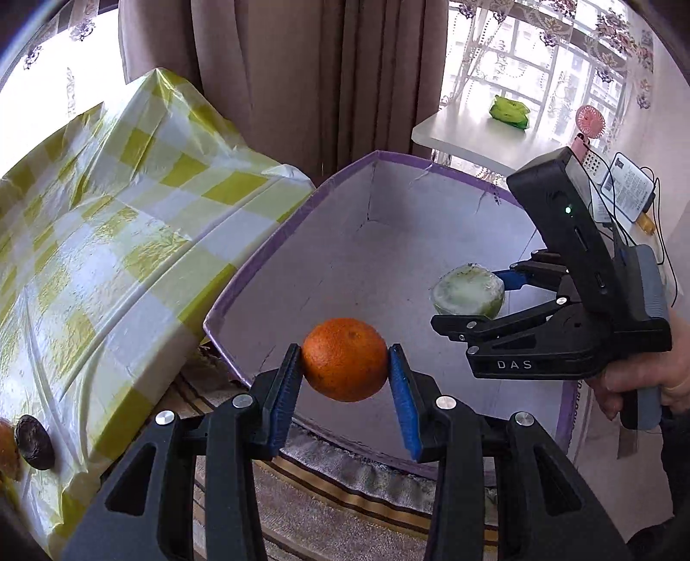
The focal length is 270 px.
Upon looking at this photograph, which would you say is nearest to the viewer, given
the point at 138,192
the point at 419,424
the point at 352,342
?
the point at 419,424

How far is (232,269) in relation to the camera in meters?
0.184

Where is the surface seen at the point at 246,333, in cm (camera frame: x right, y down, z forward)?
(-7.8, 3.7, 20.1)

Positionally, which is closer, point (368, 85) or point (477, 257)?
point (477, 257)

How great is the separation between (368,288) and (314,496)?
247mm

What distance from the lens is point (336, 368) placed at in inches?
4.23

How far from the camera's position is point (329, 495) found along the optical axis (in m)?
0.105

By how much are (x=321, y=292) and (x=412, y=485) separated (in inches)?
9.21

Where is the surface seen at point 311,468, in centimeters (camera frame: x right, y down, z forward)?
(-1.8, 9.8, 11.9)

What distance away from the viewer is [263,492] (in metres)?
0.100

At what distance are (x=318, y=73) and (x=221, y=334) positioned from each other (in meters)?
0.814

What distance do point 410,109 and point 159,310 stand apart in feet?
2.456

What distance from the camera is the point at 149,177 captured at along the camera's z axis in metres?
0.287

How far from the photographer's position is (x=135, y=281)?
0.561 ft

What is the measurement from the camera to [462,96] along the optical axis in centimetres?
74.5

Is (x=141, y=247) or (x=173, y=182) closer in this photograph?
(x=141, y=247)

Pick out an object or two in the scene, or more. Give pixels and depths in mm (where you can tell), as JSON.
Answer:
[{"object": "green bag", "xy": [510, 111], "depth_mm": 555}, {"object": "white shelf", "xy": [475, 130], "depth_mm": 456}, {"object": "yellow checked cover", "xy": [108, 225]}, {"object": "dark fruit", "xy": [35, 442]}, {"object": "purple-edged cardboard box", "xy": [276, 242], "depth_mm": 204}, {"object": "wrapped fruit", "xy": [468, 290], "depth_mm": 192}]

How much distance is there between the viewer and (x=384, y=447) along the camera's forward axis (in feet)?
0.679
